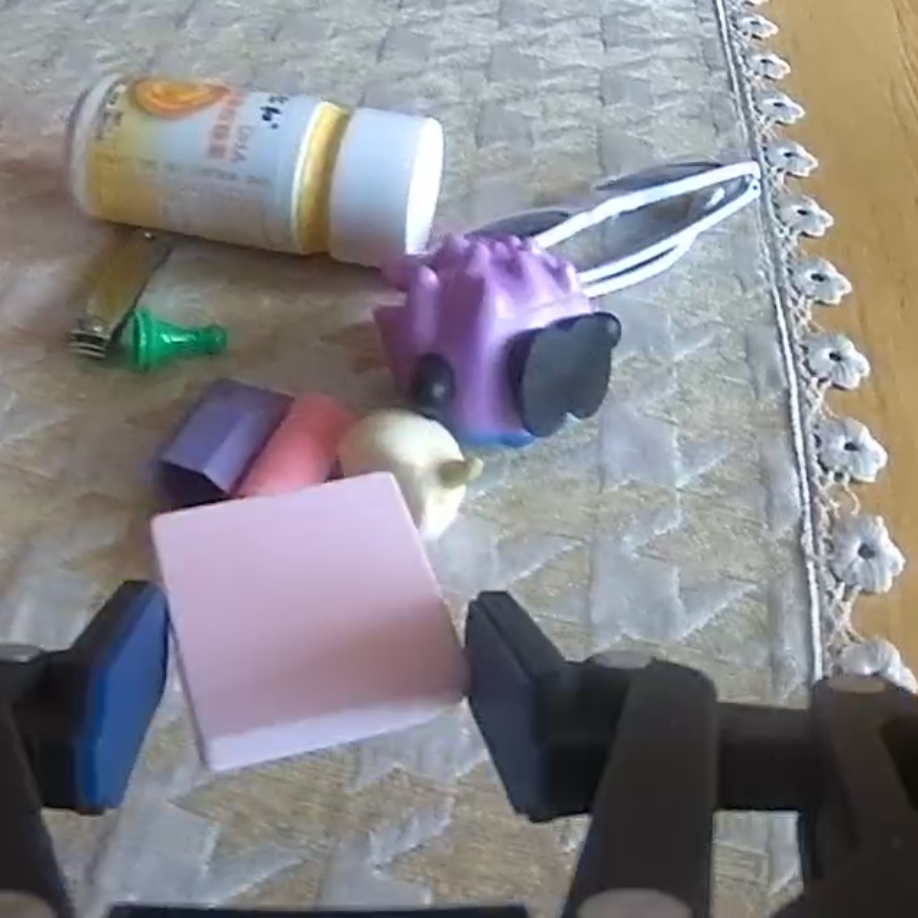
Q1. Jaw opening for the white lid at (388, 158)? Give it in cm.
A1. About 3 centimeters

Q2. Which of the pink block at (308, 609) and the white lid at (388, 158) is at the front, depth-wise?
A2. The pink block

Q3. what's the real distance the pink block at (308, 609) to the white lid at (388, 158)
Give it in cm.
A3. About 17 centimeters

